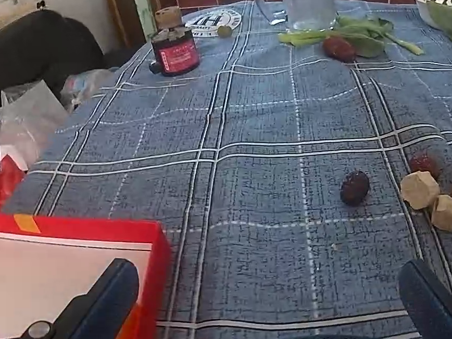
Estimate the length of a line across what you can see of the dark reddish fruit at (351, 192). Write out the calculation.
True span ≈ 2.6 cm
Endpoints: (346, 205), (362, 171)
Span in pixels = √((362 − 346)² + (205 − 171)²) = 38 px
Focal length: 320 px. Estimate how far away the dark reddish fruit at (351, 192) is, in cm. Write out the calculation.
Distance from the camera = focal length × true span / span in pixels = 320 × 2.6 / 38 = 21.9 cm
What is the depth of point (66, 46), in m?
0.988
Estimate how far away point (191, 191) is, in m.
0.239
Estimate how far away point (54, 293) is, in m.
0.169
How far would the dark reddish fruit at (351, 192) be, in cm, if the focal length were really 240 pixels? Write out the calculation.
Distance from the camera = focal length × true span / span in pixels = 240 × 2.6 / 38 = 16.4 cm
